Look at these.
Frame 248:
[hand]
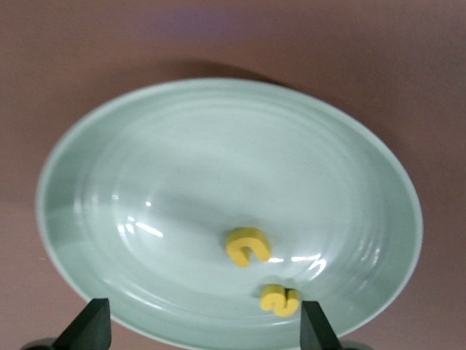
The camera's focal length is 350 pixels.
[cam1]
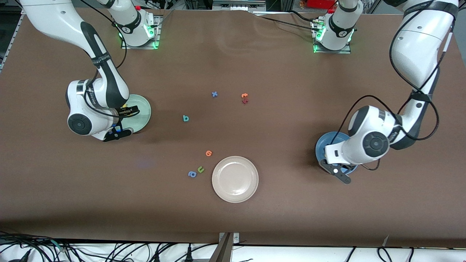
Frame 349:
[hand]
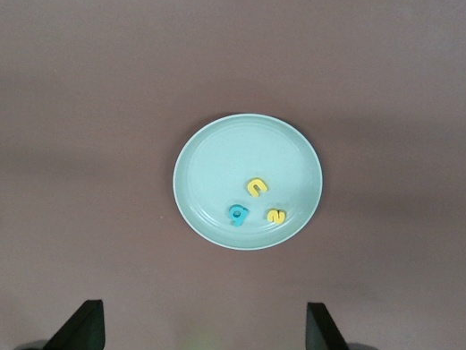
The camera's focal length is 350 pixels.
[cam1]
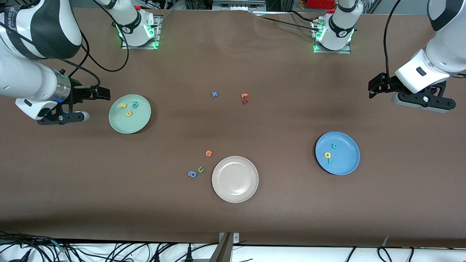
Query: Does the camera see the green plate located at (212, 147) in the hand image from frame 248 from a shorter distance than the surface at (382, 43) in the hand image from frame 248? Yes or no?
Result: no
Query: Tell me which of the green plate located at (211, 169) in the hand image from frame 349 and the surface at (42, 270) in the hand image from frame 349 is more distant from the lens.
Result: That would be the surface at (42, 270) in the hand image from frame 349.
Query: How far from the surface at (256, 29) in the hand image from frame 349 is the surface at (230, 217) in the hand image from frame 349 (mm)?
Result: About 247 millimeters apart.
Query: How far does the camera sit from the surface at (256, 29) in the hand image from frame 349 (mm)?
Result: Somewhere near 411 millimeters.
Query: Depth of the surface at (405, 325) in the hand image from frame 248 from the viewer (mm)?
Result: The camera is 248 millimeters from the surface at (405, 325) in the hand image from frame 248.
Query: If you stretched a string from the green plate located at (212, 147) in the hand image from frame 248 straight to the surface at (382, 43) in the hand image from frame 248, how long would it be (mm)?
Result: That's roughly 86 millimeters.
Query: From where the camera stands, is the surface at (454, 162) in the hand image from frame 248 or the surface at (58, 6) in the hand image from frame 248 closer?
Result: The surface at (58, 6) in the hand image from frame 248, I think.
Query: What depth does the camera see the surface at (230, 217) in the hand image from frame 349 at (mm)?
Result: Roughly 494 millimeters.
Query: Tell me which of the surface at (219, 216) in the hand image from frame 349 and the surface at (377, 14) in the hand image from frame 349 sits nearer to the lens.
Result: The nearer one is the surface at (377, 14) in the hand image from frame 349.
